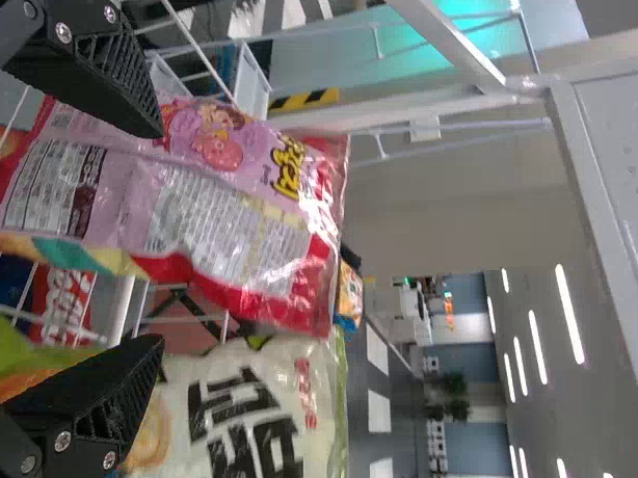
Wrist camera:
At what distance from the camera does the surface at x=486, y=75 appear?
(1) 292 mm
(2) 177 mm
1
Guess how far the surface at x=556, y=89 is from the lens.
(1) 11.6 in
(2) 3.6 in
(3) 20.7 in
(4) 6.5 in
1
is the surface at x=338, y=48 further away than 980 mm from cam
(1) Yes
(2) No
1
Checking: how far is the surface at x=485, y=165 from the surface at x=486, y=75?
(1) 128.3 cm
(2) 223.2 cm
1
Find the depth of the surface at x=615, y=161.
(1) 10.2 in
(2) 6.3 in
1
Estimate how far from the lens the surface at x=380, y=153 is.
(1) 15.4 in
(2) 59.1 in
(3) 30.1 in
2
